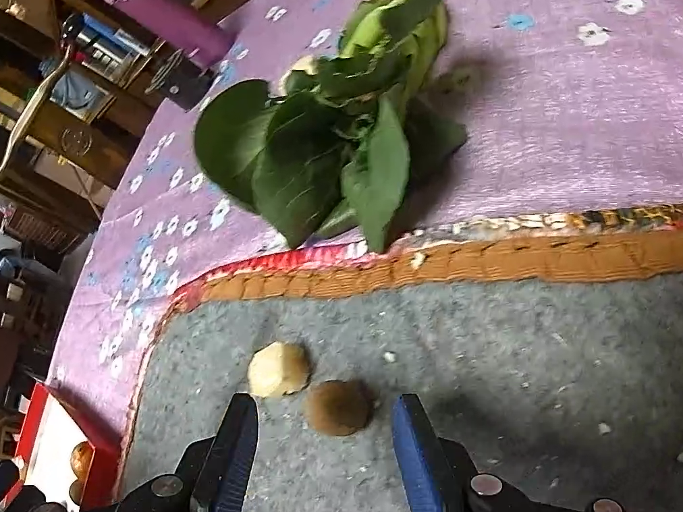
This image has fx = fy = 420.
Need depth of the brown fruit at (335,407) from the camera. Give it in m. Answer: Estimated at 0.151 m.
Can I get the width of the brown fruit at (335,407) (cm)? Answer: Looks like 2.5 cm.
